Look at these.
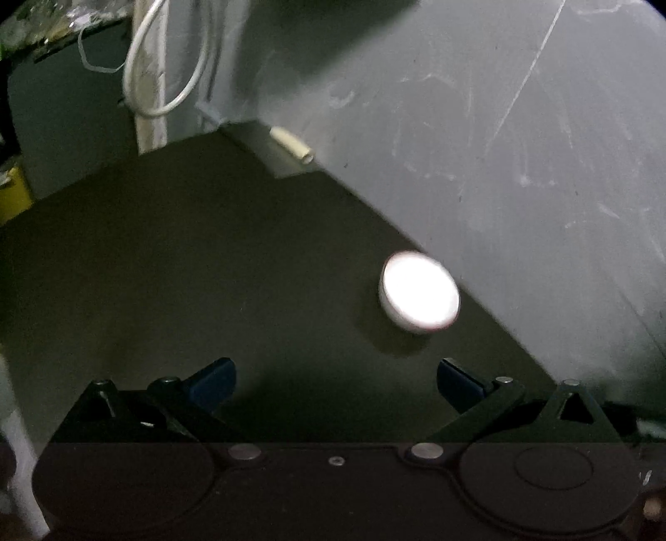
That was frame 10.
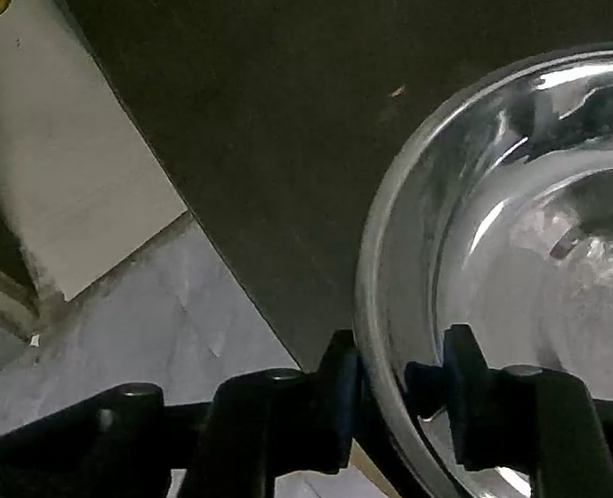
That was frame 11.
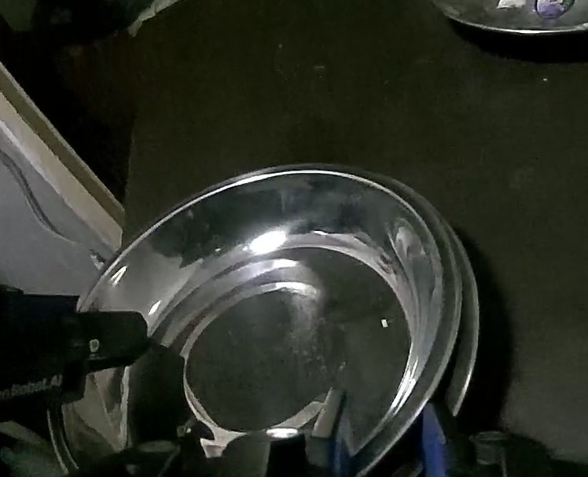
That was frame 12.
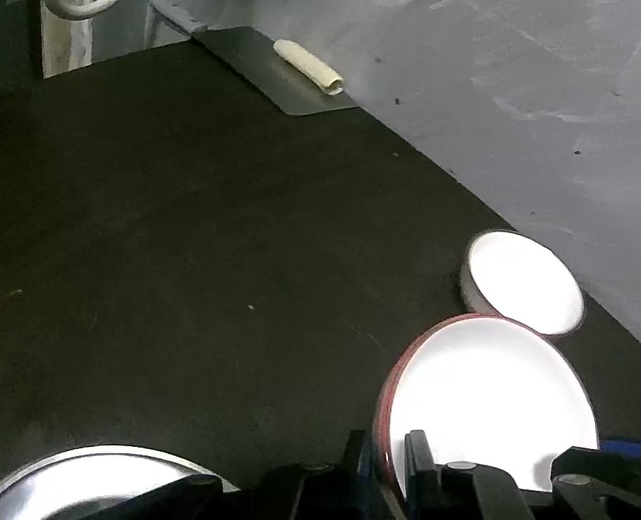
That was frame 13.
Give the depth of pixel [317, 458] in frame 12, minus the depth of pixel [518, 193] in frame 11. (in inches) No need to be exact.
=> -3 inches
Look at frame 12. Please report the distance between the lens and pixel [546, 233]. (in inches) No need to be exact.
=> 9 inches
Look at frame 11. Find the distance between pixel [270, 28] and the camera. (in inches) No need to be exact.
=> 10 inches
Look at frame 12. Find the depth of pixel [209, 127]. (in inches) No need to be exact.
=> 15 inches
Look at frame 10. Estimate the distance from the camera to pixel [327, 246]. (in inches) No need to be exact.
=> 14 inches
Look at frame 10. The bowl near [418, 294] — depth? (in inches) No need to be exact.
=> 12 inches
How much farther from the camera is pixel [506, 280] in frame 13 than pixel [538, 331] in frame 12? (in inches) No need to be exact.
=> 5 inches
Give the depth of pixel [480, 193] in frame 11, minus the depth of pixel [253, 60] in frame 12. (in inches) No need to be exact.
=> -9 inches
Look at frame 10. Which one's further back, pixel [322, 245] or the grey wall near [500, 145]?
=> Pixel [322, 245]
